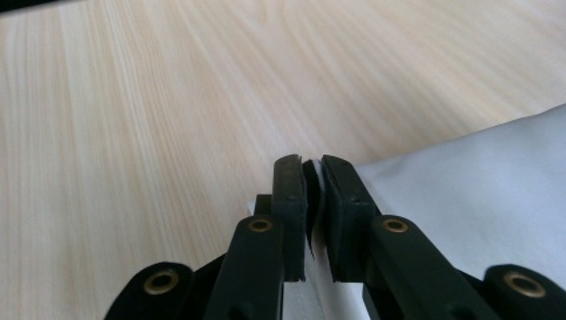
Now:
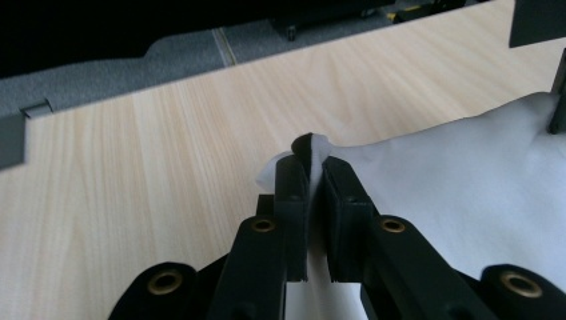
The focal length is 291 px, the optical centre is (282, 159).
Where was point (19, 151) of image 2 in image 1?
out of view
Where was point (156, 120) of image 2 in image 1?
[81, 25]
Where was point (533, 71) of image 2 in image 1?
out of view
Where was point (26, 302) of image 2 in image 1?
out of view
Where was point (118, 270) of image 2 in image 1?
[36, 139]
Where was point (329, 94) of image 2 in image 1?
out of view
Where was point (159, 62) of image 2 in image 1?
hidden
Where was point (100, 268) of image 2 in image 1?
[20, 139]
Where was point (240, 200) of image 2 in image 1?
[156, 84]
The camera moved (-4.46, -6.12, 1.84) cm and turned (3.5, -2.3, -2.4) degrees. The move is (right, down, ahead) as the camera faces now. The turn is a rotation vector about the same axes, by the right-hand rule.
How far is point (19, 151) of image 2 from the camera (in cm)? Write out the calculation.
In image 1: out of view, so can't triangulate
Depth ≈ 17.9 cm
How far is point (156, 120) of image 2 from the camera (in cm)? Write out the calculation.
In image 1: (81, 25)
Lens distortion: small
Without the rotation = (81, 25) rotated by (-3.5, 2.3, 2.4) degrees = (108, 42)
Parallax in y = 42 - 120 = -78 px
Pixels from centre = 42 - 159 = -117 px
Depth = (focal length · move down - pixels from centre · move ahead) / parallax = (291 · (-6.12) - (-117) · 1.84) / (-78) = (-1780.92 - (-215.28)) / (-78) = -1565.64 / (-78) = 20.1 cm
